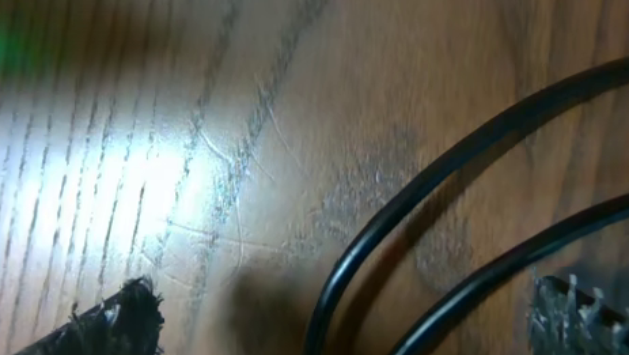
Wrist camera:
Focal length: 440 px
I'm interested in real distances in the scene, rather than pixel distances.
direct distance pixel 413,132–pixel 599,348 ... 6.6 cm
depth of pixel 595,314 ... 10.1 cm
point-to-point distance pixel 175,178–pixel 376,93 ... 5.9 cm
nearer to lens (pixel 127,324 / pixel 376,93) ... pixel 127,324
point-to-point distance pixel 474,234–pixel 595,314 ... 3.3 cm
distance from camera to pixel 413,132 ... 11.1 cm
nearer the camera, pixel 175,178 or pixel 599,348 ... pixel 599,348
